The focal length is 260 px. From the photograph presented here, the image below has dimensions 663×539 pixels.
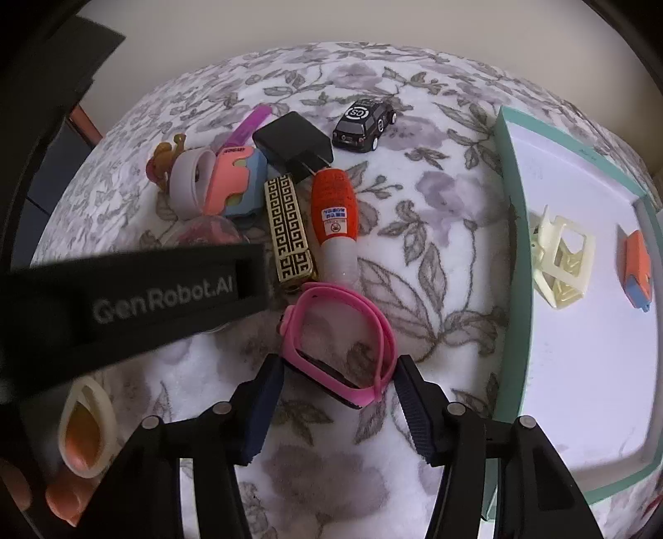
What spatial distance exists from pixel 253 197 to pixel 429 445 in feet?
0.531

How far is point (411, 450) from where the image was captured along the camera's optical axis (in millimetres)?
106

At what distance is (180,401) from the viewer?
0.127 meters

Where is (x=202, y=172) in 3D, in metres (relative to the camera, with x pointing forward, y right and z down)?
(0.155, -0.099, -0.088)

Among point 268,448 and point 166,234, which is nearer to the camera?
point 268,448

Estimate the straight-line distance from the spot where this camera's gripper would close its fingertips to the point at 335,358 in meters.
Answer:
0.003

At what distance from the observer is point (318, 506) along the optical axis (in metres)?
0.100

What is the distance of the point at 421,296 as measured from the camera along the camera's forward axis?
13.2 centimetres

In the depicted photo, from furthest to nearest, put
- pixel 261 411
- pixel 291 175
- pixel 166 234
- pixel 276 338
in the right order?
pixel 166 234, pixel 291 175, pixel 276 338, pixel 261 411

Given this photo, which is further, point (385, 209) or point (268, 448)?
point (385, 209)

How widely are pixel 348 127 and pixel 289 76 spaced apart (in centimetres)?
20.4

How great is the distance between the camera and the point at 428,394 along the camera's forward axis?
0.084m

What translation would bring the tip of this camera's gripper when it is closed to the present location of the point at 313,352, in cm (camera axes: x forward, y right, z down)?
(0.1, -1.3, -0.5)

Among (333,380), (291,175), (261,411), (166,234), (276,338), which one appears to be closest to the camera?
(261,411)

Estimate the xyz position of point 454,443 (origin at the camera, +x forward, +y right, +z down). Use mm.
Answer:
(61, 36, 46)

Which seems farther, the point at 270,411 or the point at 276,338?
the point at 276,338

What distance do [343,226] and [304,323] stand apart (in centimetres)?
5.6

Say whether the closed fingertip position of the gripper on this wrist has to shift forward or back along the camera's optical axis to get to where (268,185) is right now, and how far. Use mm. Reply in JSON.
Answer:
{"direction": "forward", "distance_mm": 25}

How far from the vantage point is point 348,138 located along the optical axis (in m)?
0.161

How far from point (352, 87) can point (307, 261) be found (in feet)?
0.730

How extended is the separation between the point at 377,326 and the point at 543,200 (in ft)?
0.541

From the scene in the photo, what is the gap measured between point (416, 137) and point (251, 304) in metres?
0.189

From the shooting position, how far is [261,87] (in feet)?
0.797

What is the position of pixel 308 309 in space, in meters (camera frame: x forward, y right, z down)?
(0.136, -0.015, 0.009)

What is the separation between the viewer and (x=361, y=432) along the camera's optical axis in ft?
0.372

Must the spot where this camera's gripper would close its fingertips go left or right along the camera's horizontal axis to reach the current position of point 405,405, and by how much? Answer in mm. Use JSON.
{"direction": "right", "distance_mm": 29}

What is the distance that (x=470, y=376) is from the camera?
11.4 cm
